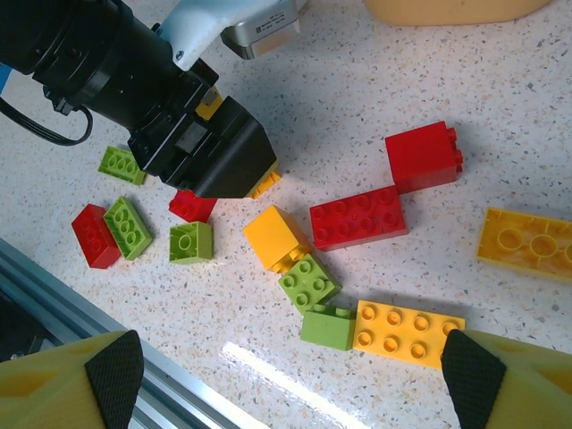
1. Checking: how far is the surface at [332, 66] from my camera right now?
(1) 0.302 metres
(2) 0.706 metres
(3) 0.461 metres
1
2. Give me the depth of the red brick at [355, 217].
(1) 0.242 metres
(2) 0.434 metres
1
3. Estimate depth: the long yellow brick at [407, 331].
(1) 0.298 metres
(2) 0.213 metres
2
